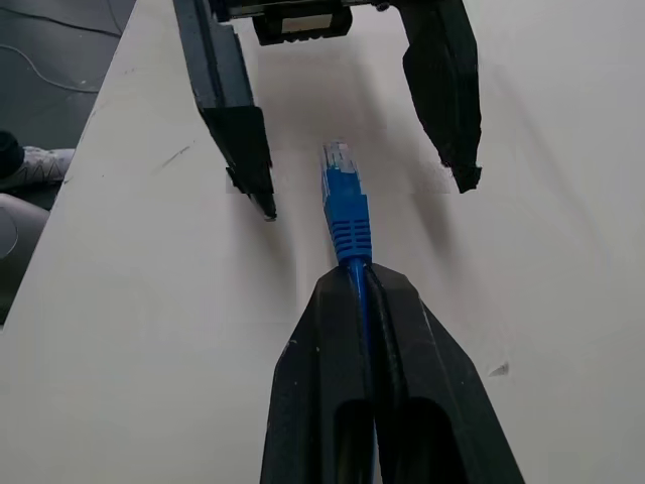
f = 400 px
Checking: how far is the spot at pixel (445, 360) from the spot at pixel (535, 155) in inches?

6.6

Depth reading at the spot at pixel (429, 135) in inches?

5.8

What's the distance from my viewpoint to the spot at pixel (182, 182) in inches?

6.6

Find which of the spot at pixel (183, 393) and the spot at pixel (108, 96) lies farther from the camera.

spot at pixel (108, 96)

Is the spot at pixel (445, 360) or the spot at pixel (535, 155) the nearer one?

spot at pixel (445, 360)

